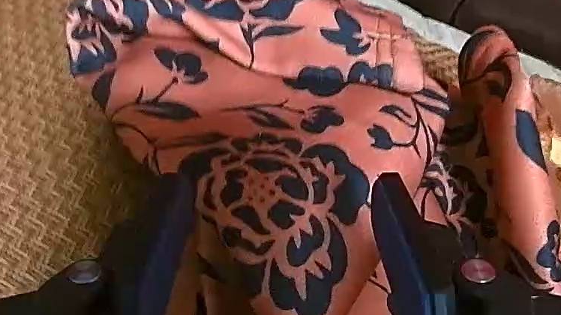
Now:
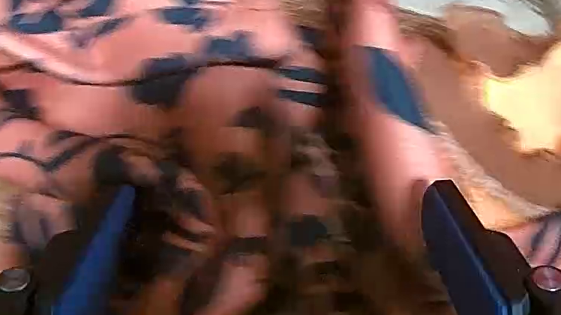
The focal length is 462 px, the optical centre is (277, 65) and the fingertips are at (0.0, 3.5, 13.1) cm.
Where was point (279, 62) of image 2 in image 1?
[413, 96]
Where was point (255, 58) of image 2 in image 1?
[396, 88]
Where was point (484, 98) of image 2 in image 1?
[552, 152]
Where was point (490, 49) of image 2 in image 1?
[558, 114]
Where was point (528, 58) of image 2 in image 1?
out of view
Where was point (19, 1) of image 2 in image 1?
out of view
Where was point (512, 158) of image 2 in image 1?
out of view
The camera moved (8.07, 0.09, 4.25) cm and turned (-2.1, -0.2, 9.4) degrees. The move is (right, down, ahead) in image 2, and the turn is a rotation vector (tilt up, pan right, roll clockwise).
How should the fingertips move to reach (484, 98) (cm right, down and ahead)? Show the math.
In image 1: (552, 152)
Lens distortion: too large to triangulate
Depth ~ 22.0 cm
Right of the camera ~ 10.7 cm
Down from the camera ~ 1.7 cm
Offset = (right, down, depth) - fingertips = (10.7, 1.7, 22.0) - (0.0, 3.5, 13.1) = (10.7, -1.8, 8.9) cm
Would closing now pinch that exact spot? no
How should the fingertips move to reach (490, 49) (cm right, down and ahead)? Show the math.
In image 1: (558, 114)
Lens distortion: too large to triangulate
Depth ~ 24.0 cm
Right of the camera ~ 12.0 cm
Down from the camera ~ -0.9 cm
Offset = (right, down, depth) - fingertips = (12.0, -0.9, 24.0) - (0.0, 3.5, 13.1) = (12.0, -4.4, 10.9) cm
Would closing now pinch that exact spot? no
